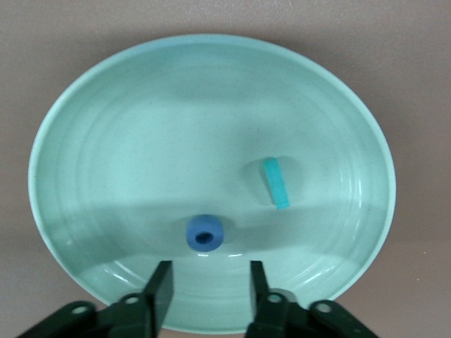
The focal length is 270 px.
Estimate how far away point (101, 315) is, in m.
0.112
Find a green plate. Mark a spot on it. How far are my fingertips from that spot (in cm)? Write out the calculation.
Where the fingertips would meet: at (210, 275), depth ≈ 16.4 cm
Green plate: at (85, 126), depth ≈ 13.8 cm
Forward = object depth − fingertip depth = 13.8 − 16.4 = -2.6 cm
Right of the fingertips ≈ -6.2 cm
Down from the fingertips ≈ -8.6 cm
Total distance = √(forward² + right² + down²) = √((-2.6)² + (-6.2)² + (-8.6)²) = 10.9 cm
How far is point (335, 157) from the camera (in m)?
0.152
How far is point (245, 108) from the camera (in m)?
0.142
